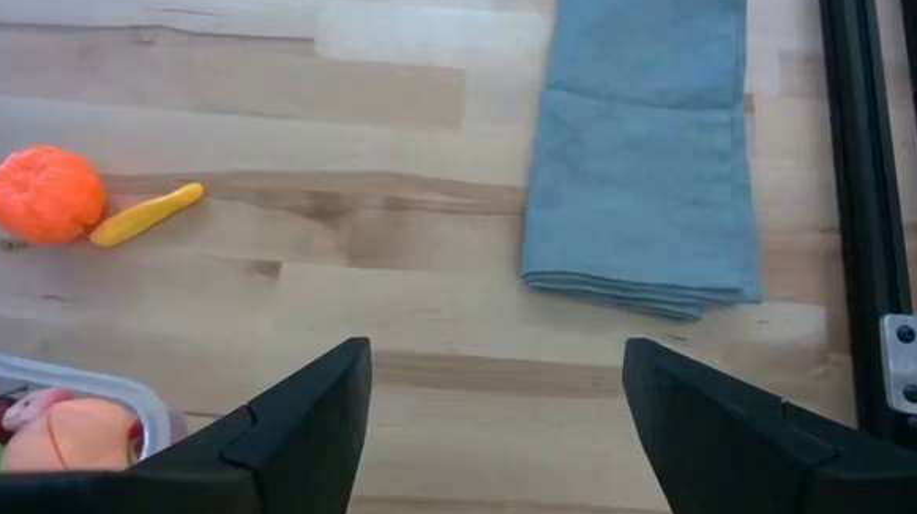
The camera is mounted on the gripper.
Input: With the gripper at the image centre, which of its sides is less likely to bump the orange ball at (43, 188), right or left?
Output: Right.
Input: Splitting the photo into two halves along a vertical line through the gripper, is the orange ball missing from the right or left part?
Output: Right.
